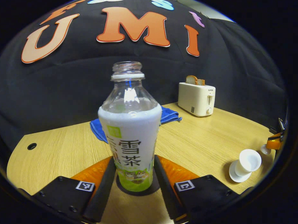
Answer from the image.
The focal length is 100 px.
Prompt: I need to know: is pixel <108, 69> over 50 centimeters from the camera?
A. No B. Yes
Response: A. No

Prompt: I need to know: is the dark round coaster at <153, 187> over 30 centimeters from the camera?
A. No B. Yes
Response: A. No

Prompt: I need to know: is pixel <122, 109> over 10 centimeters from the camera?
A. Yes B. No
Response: B. No

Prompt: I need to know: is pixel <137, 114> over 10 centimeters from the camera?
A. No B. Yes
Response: A. No

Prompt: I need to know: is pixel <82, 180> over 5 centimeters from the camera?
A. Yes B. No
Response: A. Yes

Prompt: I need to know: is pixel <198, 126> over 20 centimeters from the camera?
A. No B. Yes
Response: B. Yes

